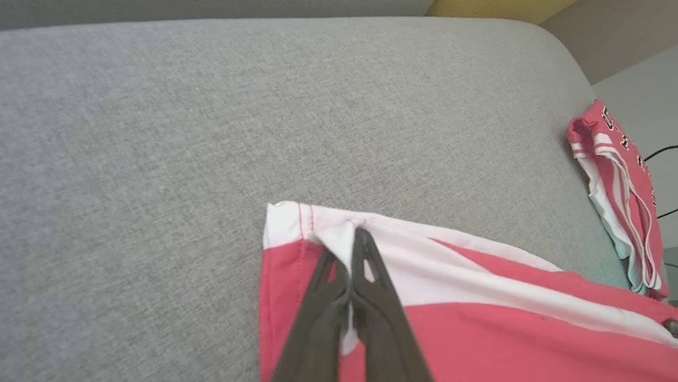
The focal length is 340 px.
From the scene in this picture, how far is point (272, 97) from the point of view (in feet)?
0.534

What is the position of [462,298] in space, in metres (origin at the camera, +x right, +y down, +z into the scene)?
(0.060, 0.052, 0.158)

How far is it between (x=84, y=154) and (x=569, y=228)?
32.1 cm

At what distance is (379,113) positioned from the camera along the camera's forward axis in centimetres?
19.6

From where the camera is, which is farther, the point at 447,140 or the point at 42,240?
the point at 447,140

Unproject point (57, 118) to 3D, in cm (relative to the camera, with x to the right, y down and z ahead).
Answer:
(-9.5, -2.5, 11.4)

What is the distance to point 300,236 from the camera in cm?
13.1

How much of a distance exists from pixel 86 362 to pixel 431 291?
13.0cm

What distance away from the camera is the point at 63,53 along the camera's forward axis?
4.96 inches

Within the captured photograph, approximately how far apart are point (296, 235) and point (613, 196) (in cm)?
34.0

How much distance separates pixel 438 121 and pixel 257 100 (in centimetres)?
12.1

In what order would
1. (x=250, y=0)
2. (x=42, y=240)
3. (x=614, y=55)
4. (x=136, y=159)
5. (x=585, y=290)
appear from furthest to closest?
(x=614, y=55) > (x=250, y=0) > (x=585, y=290) > (x=136, y=159) > (x=42, y=240)

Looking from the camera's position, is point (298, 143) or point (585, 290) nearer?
point (298, 143)

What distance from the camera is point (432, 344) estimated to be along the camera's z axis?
0.141 meters

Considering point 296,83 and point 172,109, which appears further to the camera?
point 296,83

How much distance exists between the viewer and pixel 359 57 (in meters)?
0.213

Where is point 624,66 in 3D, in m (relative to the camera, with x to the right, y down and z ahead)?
(0.584, -0.256, 0.662)

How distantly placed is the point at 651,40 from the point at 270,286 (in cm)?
85.7

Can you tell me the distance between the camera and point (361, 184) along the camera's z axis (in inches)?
6.54

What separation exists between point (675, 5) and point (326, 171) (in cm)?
80.3

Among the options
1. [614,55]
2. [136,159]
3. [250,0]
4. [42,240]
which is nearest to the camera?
[42,240]

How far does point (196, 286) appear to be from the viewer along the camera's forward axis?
112 millimetres

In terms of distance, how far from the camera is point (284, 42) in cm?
18.7
